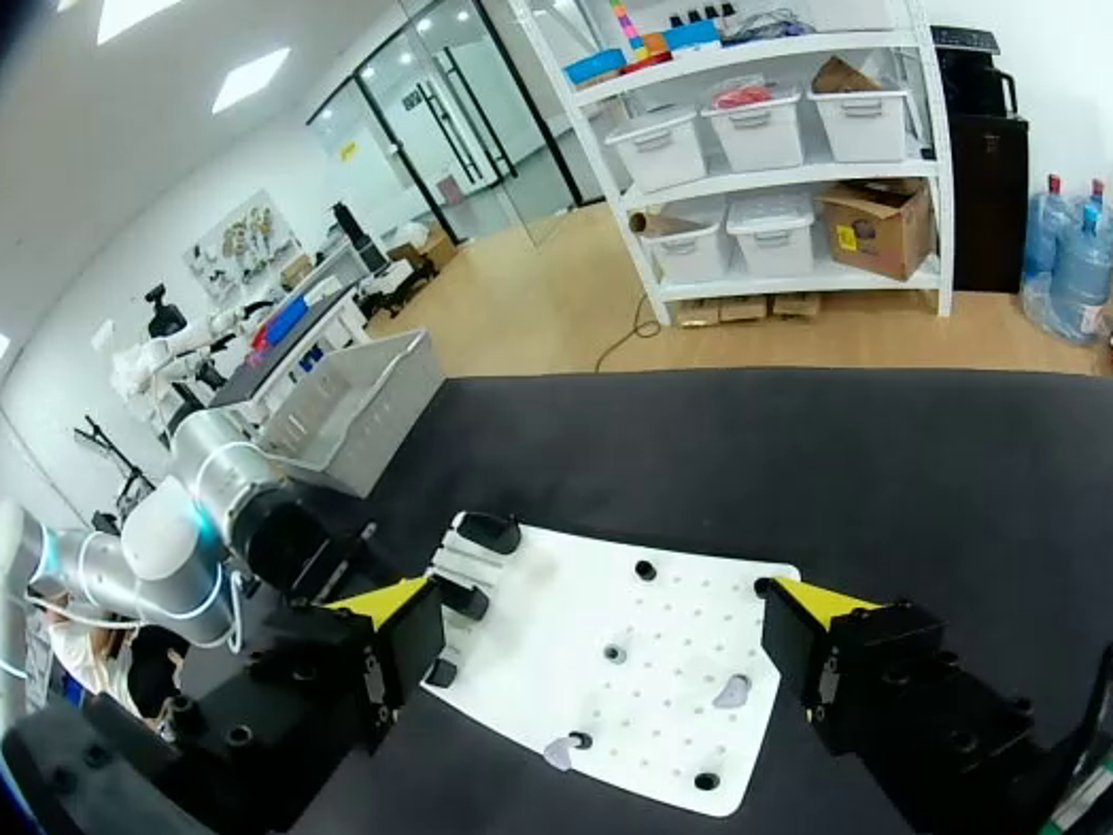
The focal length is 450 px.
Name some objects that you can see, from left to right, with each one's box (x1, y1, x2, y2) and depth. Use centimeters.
- gray plastic crate: [257, 329, 444, 497]; 65.7 cm
- white perforated board: [429, 525, 799, 816]; 24.6 cm
- white storage bin: [605, 106, 707, 191]; 123.9 cm
- white metal shelf: [620, 140, 939, 208]; 109.4 cm
- white storage bin: [641, 198, 735, 283]; 155.8 cm
- white metal shelf: [661, 249, 941, 302]; 140.8 cm
- cardboard box: [675, 300, 720, 327]; 178.2 cm
- white storage bin: [701, 85, 803, 172]; 109.5 cm
- cardboard box: [720, 295, 769, 323]; 168.1 cm
- white storage bin: [726, 193, 814, 278]; 135.5 cm
- cardboard box: [771, 293, 822, 319]; 158.3 cm
- white storage bin: [809, 89, 907, 161]; 92.6 cm
- cardboard box: [818, 178, 935, 280]; 114.0 cm

